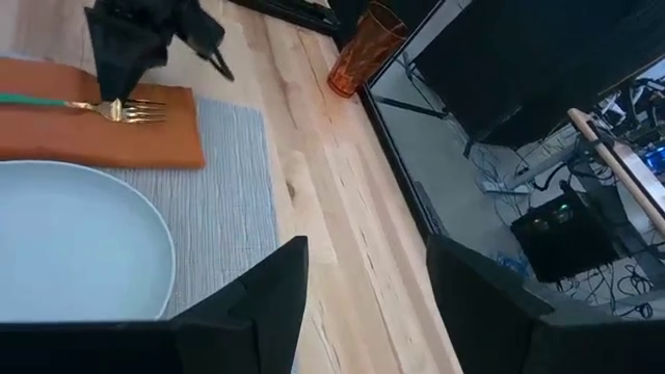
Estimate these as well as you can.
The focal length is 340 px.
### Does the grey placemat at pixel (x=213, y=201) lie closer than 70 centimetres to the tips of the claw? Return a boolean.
true

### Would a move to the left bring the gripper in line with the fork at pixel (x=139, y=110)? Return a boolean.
true

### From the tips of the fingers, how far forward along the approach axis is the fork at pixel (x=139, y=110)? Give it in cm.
29.7 centimetres from the fingertips.

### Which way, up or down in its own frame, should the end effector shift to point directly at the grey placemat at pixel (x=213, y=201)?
Go down.

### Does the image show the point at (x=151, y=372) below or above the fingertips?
In the image, the point at (x=151, y=372) is below the fingertips.

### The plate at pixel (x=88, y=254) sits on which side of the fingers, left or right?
Hmm, left.

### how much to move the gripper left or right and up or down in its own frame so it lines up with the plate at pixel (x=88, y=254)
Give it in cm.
Go 23.0 centimetres left and 10.3 centimetres down.

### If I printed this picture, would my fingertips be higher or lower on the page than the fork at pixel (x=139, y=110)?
The fingertips are lower in the picture.

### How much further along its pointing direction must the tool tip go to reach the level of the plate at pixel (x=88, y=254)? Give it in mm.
About 161 millimetres.

